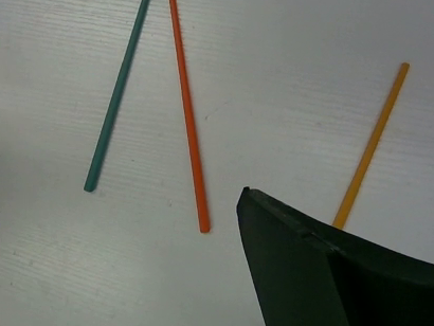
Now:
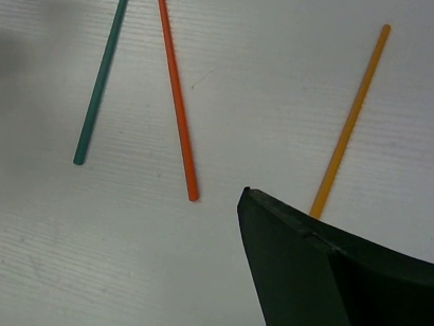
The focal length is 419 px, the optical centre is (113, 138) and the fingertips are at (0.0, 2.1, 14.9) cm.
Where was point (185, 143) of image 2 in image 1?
[198, 174]
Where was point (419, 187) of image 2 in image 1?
out of view
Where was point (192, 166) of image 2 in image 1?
[204, 198]
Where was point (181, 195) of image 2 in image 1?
[192, 226]
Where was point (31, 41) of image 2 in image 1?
[40, 64]
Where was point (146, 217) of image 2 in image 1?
[156, 246]
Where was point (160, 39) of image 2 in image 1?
[174, 68]
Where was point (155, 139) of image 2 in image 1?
[166, 168]
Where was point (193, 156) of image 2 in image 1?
[205, 187]
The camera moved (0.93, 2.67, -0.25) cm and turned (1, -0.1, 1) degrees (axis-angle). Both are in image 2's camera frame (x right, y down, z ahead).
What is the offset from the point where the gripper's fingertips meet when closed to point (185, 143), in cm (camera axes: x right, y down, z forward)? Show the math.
Match in image 1: (198, 174)
Lens distortion: small
With the camera's turn undone = (198, 174) rotated by (-1, 0.1, -1) degrees = (200, 180)
Shift in y = 180 - 143 = 37 px
Pixels from centre = 180 - 138 = 42 px
Depth = (focal length * move down - pixels from centre * move ahead) / shift = (419 * 2.67 - 42 * (-0.25)) / 37 = (1118.73 - (-10.5)) / 37 = 1129.23 / 37 = 30.5 cm
Right of the camera = (x - centre x) * depth / focal length = (185 - 113) * 30.5 / 419 = 5.2 cm
Down from the camera = (y - centre y) * depth / focal length = (143 - 138) * 30.5 / 419 = 0.4 cm
From the fingertips = (right, down, depth) - fingertips = (5.2, 0.4, 30.5) - (0.0, 2.1, 14.9) = (5.2, -1.7, 15.6) cm
Would the fingertips close on that exact spot? no
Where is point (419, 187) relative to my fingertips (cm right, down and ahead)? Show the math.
Match in image 1: out of view, so can't triangulate
Estimated depth ≈ 26.1 cm
Right of the camera ≈ 19.4 cm
Down from the camera ≈ 3.1 cm
From the fingertips = (right, down, depth) - fingertips = (19.4, 3.1, 26.1) - (0.0, 2.1, 14.9) = (19.4, 1.0, 11.2) cm
Would the fingertips close on that exact spot? no
